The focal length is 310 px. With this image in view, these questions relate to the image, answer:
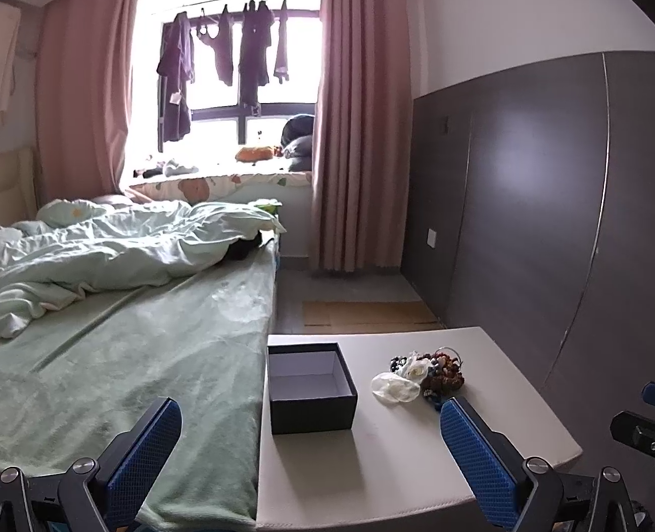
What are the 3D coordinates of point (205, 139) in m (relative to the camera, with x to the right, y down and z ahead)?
(-1.062, -1.170, 2.494)

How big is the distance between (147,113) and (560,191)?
2.806m

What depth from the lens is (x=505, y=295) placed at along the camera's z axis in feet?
3.170

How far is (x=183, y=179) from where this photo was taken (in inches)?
69.47

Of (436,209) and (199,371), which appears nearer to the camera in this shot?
(199,371)

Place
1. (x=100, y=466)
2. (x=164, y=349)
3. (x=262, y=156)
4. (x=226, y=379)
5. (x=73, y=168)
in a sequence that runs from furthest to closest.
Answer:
(x=262, y=156) → (x=73, y=168) → (x=164, y=349) → (x=226, y=379) → (x=100, y=466)

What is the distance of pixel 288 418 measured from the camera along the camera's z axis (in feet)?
1.051

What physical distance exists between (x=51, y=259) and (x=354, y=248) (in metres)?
1.557

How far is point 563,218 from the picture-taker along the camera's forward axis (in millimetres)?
684

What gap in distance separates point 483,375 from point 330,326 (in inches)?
39.64

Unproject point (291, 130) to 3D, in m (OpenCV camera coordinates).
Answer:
(-0.227, -0.927, 1.969)

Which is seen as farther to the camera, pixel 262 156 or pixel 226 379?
pixel 262 156

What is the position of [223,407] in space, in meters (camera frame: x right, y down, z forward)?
(-0.136, 0.183, 0.360)

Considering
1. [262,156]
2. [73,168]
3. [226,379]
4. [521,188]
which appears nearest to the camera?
[226,379]

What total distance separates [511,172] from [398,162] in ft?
3.052

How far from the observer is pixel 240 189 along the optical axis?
1817 mm

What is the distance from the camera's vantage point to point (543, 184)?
2.499 feet

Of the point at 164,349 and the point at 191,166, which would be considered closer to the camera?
the point at 164,349

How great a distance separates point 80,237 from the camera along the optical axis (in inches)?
35.80

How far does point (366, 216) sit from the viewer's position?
71.65 inches

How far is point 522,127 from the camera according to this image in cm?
81.9

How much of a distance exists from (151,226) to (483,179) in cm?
135.0

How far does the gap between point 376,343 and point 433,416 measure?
0.187 meters
